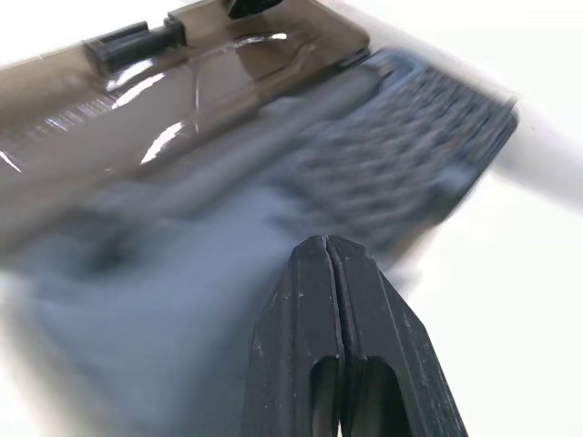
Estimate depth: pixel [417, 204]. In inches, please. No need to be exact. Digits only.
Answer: 5
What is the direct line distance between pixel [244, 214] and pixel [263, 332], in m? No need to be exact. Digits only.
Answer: 0.06
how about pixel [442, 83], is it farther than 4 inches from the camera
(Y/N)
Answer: Y.
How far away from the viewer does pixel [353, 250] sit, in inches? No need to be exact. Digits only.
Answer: 3
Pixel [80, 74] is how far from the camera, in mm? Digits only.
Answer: 173
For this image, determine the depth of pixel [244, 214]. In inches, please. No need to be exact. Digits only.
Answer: 5
